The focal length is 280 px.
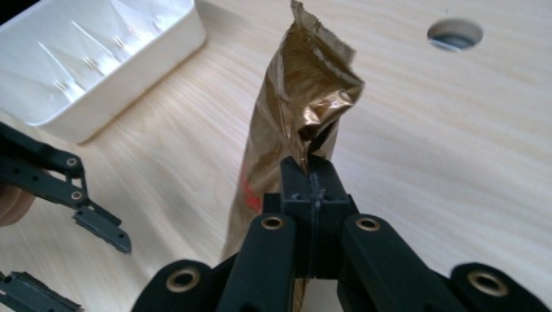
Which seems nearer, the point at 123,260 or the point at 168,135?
the point at 123,260

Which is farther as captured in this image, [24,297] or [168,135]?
[168,135]

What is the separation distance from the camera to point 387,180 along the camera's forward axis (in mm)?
218

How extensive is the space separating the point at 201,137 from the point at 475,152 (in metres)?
0.241

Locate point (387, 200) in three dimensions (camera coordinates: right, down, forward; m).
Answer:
(0.084, 0.033, 0.210)

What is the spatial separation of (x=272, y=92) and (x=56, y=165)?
6.08 inches

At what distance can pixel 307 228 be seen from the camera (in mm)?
81

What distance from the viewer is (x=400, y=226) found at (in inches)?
7.83

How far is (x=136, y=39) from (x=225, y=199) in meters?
0.311

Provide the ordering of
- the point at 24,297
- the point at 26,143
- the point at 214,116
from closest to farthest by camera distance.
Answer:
the point at 24,297
the point at 26,143
the point at 214,116

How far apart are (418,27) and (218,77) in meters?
0.225

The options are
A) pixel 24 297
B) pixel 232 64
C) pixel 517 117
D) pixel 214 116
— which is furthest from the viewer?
pixel 232 64

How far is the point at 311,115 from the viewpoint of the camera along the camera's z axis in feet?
0.305

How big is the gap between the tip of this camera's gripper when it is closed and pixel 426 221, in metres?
0.133

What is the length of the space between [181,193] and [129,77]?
155 mm

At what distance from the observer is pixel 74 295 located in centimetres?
23.6

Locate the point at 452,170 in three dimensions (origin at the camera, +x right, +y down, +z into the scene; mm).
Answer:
(132, 11, 209)

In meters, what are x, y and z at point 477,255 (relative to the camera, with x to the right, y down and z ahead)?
(0.129, 0.063, 0.178)

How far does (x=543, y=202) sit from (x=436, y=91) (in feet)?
0.372

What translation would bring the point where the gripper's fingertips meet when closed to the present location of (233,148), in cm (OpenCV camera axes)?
(-4.8, -1.6, 15.9)

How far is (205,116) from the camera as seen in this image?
0.997ft

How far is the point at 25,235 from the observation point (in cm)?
28.1

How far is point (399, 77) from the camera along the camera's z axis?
26.6cm

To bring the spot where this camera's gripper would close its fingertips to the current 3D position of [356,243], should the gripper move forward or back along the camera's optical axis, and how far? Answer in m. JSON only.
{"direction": "back", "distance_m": 0.047}

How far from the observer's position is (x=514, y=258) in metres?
0.173

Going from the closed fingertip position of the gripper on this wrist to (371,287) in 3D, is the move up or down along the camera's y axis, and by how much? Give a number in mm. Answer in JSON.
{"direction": "down", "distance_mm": 18}

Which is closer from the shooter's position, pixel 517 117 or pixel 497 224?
pixel 497 224
